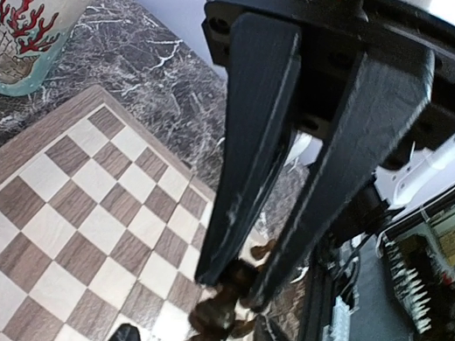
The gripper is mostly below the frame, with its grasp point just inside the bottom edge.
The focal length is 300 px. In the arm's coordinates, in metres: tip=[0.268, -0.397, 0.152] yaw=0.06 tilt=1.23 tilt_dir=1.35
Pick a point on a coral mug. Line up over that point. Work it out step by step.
Coral mug: at (36, 3)
Going straight down, the gripper lands at: (198, 335)
Offset right in the image ≈ -0.126 m
Offset up in the image ≈ 0.196 m
Image right, in the arm's axes = (cos(yaw), sin(yaw)) = (cos(0.06), sin(0.06)) = (0.998, 0.060)
Image up, in the arm's axes = (-sin(yaw), cos(yaw)) = (-0.060, 0.998)
Move = offset right · image right + offset up · image up = -0.126 · (0.998, 0.060) + 0.196 · (-0.060, 0.998) = (-0.138, 0.188) m
New position = tip + move = (0.268, -0.397) + (-0.138, 0.188) = (0.130, -0.209) m
Distance to move = √((-0.138)² + 0.188²) = 0.233 m
Already lined up (within 0.02 m)? 0.233 ≥ 0.02, so no
